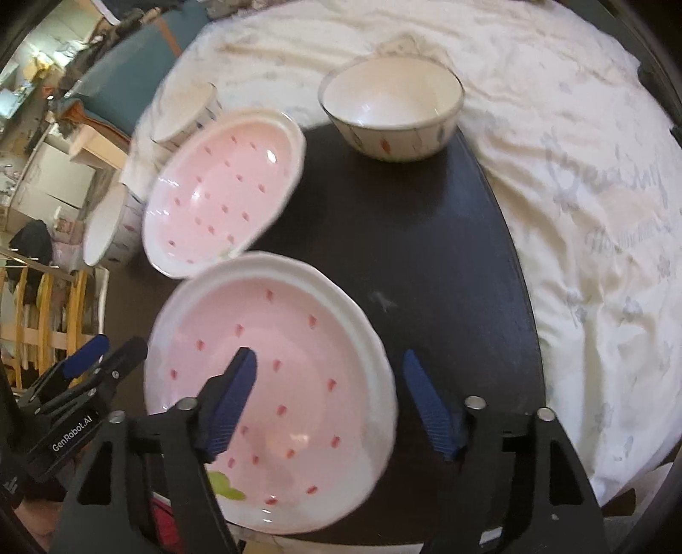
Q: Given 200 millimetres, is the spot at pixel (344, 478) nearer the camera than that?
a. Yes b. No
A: a.
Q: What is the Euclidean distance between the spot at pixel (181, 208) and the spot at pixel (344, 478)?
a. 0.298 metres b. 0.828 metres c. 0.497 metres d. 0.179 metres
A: a.
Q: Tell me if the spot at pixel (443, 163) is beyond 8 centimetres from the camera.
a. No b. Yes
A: b.
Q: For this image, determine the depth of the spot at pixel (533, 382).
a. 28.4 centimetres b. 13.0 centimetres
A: b.
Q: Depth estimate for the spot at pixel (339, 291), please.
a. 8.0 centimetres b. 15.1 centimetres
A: b.
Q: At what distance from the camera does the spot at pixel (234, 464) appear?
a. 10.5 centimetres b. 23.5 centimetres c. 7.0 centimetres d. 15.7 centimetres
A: d.
